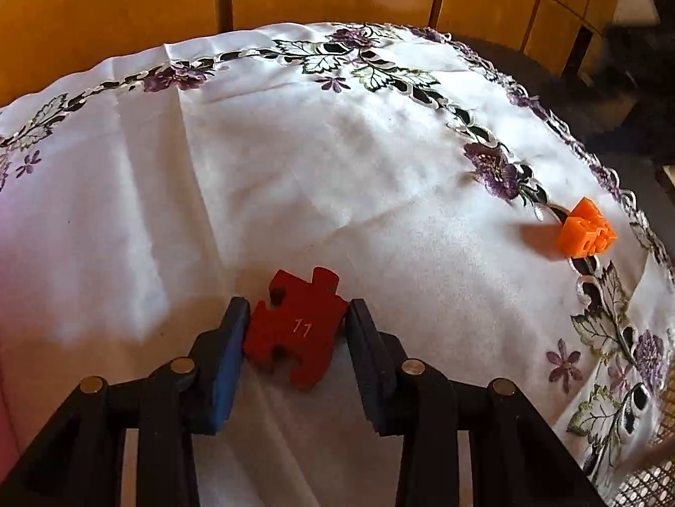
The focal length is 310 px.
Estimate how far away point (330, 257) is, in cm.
14.2
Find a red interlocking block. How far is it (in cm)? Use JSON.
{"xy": [302, 323], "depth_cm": 10.8}
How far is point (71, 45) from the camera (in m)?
0.280
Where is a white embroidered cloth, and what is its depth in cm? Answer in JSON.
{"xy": [159, 193], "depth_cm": 15.9}
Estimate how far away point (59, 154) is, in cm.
17.8
